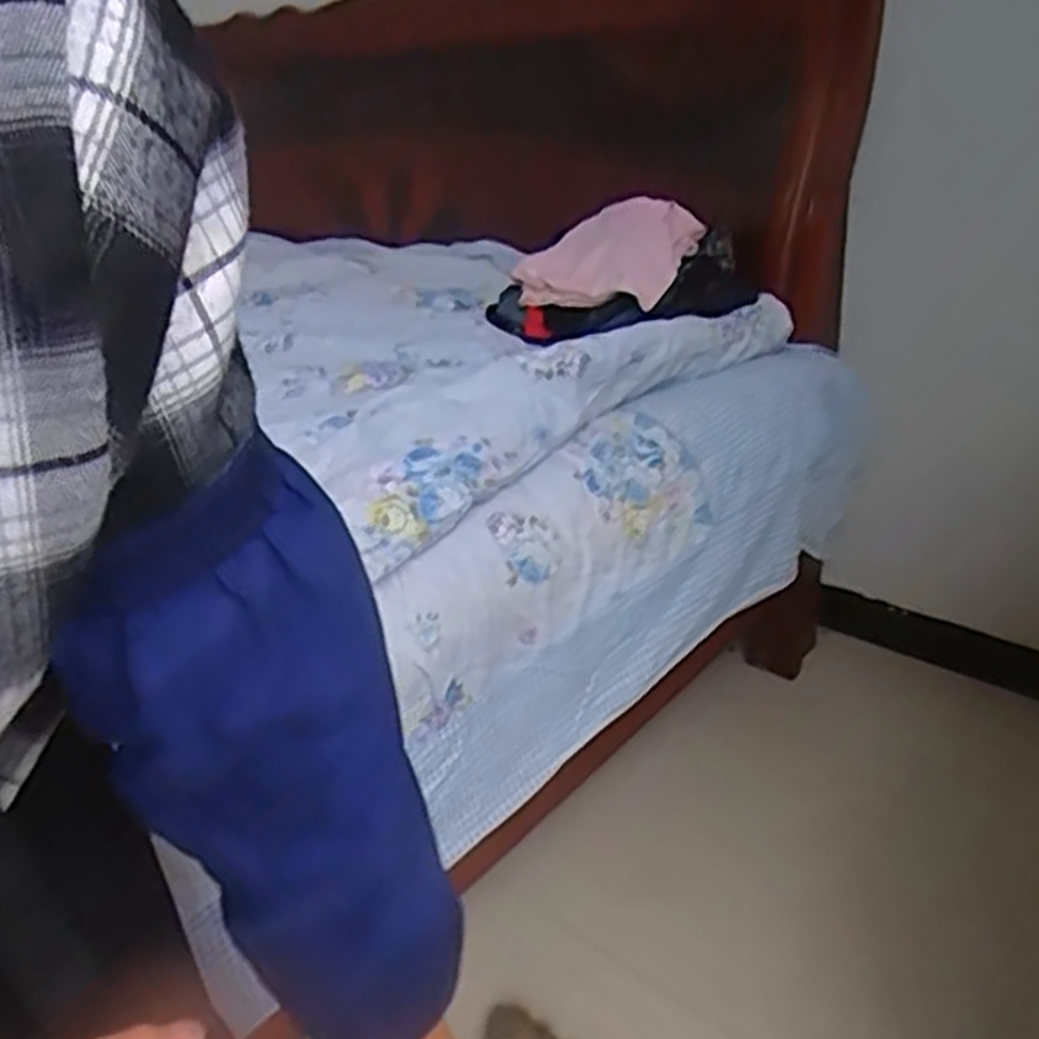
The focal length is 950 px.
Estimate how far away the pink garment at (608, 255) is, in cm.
136.5
